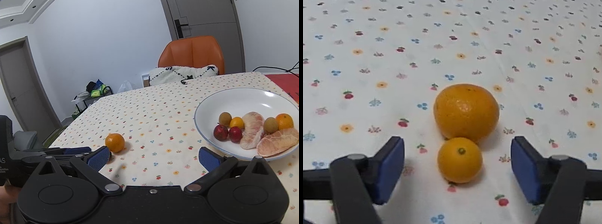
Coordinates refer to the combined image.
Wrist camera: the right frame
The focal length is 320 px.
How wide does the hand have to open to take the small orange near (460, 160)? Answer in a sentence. The true width of the small orange near (460, 160) is 24 millimeters.
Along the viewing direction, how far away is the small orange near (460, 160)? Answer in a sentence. The z-distance from the camera to the small orange near (460, 160) is 157 millimeters.
